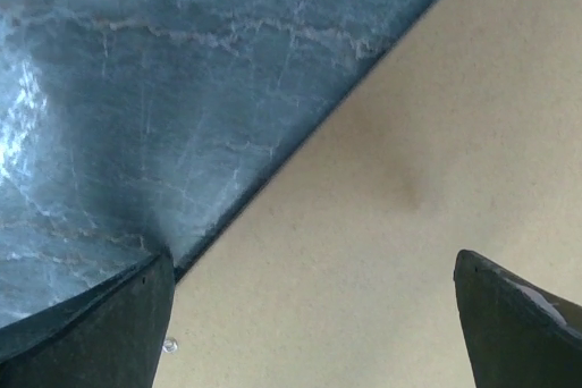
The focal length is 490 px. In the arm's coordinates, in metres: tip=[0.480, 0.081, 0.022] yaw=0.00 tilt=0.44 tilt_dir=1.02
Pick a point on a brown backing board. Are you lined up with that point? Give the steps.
Brown backing board: at (558, 136)
Spot straight below the gripper: (306, 249)
Offset right in the picture: about 0.084 m
Offset up in the picture: about 0.030 m
Picture right, in the arm's axes = (cos(yaw), sin(yaw)) = (cos(0.00), sin(0.00)) = (1.000, 0.000)
Picture up, in the arm's axes = (-sin(yaw), cos(yaw)) = (0.000, 1.000)
Move = offset right * picture right + offset up * picture up = 0.084 * (1.000, 0.000) + 0.030 * (0.000, 1.000) = (0.084, 0.030) m
Goal = tip + move = (0.480, 0.081) + (0.084, 0.030) = (0.564, 0.111) m
Distance to move = sqrt(0.084^2 + 0.030^2) = 0.089 m
Lined up (within 0.02 m)? 0.089 >= 0.02, so no
